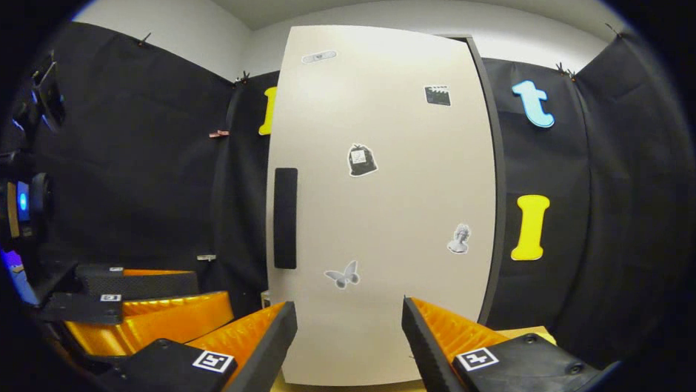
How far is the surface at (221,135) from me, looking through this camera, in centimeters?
106.6

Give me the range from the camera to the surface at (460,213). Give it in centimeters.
33.5

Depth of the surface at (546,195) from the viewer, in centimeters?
74.6

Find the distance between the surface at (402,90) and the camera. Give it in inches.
13.6

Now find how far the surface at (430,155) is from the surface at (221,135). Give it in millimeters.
1099

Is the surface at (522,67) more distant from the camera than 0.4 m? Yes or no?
yes

